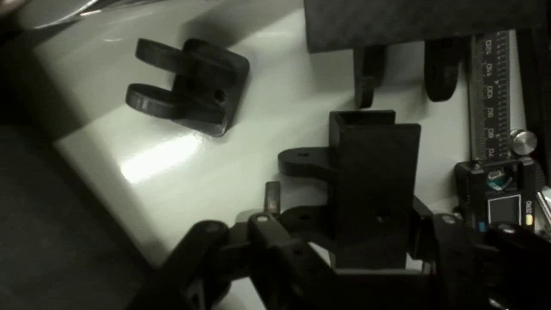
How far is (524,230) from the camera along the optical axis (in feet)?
0.378

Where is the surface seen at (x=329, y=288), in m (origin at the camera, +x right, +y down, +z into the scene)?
(0.013, 0.033, 0.079)

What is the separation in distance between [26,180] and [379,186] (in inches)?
6.31

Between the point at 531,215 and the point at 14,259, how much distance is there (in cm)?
25.8

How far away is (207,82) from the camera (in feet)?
0.466

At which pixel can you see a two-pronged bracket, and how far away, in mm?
(206, 84), 143 mm

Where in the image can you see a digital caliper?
[490, 133]

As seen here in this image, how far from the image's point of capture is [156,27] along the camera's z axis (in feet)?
0.476

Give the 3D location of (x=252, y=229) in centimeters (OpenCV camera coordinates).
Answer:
(-0.9, 2.7, 11.8)

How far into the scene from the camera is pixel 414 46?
0.143 meters

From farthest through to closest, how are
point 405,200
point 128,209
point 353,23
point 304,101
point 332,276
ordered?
point 128,209
point 304,101
point 405,200
point 353,23
point 332,276

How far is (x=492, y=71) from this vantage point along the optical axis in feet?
0.463

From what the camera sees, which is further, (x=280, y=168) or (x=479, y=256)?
(x=280, y=168)

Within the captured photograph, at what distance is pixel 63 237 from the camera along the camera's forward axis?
0.158m

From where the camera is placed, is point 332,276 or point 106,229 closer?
point 332,276

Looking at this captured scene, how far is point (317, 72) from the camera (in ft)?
0.487

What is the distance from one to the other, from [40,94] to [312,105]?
13.5 centimetres

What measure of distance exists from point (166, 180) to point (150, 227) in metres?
0.032

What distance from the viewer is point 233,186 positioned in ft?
0.554
